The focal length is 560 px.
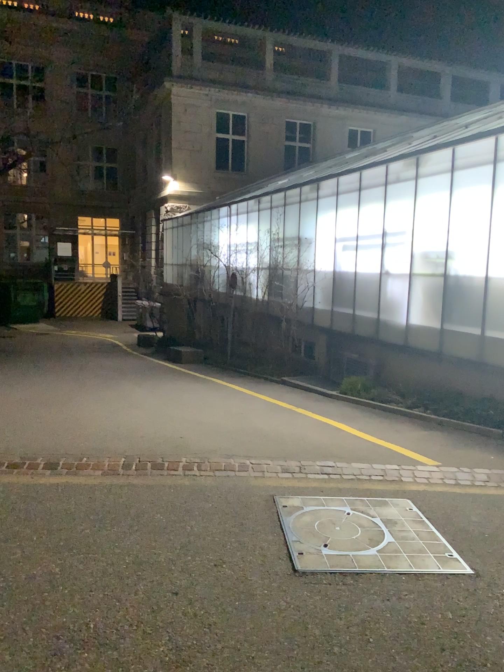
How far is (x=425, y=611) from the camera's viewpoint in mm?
2906

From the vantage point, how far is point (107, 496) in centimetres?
417

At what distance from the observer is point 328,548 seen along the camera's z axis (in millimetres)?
3496

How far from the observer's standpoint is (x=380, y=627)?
276 cm

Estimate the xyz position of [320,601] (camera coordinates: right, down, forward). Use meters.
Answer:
(0.37, 1.44, 2.94)

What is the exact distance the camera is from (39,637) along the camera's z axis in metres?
2.55

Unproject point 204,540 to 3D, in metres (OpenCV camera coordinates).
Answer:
(-0.29, 1.35, 3.55)

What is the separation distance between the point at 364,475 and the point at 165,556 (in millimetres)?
2046

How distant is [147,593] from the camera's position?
294cm

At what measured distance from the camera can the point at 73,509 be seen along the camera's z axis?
391cm

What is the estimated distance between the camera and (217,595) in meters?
2.95

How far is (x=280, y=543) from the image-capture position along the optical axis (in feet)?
11.7

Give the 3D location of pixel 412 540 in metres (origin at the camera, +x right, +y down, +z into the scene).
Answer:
(1.06, 1.39, 3.65)

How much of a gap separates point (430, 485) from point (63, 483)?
296 cm
